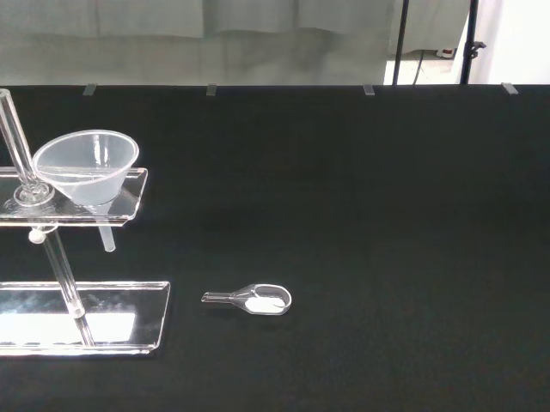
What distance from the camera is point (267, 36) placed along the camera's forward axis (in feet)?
4.393

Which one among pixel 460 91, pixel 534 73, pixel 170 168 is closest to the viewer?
pixel 170 168

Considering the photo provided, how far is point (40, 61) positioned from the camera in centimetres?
136.1

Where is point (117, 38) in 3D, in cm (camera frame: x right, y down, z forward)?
(-40.1, -42.4, 132.7)

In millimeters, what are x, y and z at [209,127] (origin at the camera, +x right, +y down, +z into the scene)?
(-121, -142, 934)

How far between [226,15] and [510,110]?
701 mm

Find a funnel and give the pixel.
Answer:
(94,176)

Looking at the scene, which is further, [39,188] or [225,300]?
[225,300]

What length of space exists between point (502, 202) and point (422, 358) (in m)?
0.323

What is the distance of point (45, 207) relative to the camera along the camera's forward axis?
0.477m

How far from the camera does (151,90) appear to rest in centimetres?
103.3

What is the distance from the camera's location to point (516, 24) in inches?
49.76

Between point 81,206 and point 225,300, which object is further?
point 225,300

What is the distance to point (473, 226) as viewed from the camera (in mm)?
745

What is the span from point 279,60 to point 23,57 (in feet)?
2.146

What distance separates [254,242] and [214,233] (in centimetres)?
5.8

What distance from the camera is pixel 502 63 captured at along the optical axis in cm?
131.8

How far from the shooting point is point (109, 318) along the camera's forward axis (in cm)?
60.7
